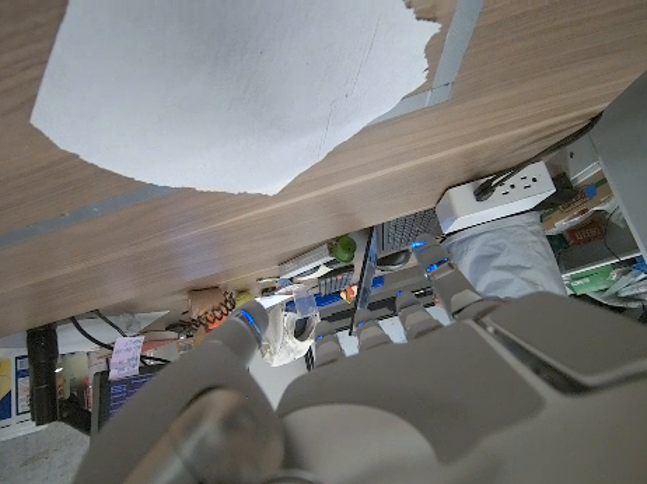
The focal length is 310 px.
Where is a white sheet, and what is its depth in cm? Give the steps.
Position in the image: (206, 93)
Endpoints: (38, 97), (402, 97)
Apparent span = 402 - 38 = 364 px
Physical span: about 23.2 cm
Depth = focal length * physical span / apparent span = 310 * 23.2 / 364 = 19.8 cm
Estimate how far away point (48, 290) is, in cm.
41.9
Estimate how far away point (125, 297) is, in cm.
52.6
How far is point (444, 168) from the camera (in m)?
0.384
